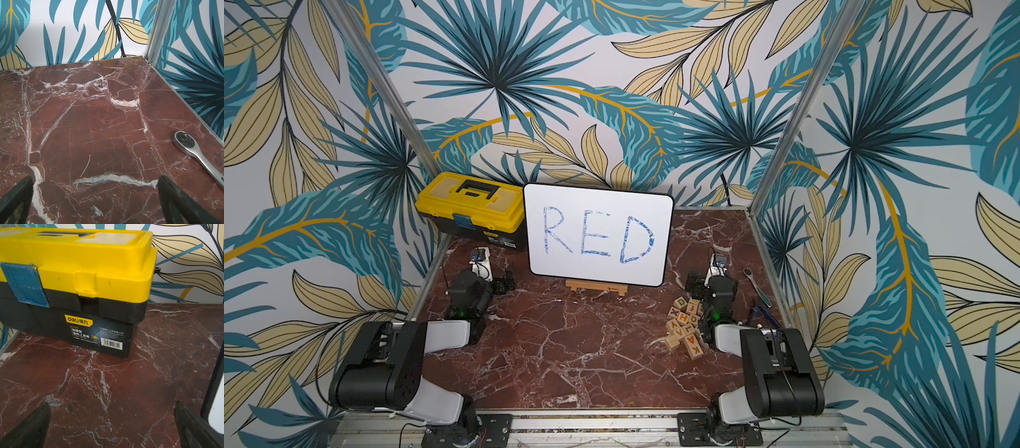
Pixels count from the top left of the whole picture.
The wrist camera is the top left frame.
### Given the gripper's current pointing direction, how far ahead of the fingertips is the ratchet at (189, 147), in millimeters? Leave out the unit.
89

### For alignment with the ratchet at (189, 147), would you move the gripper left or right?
right

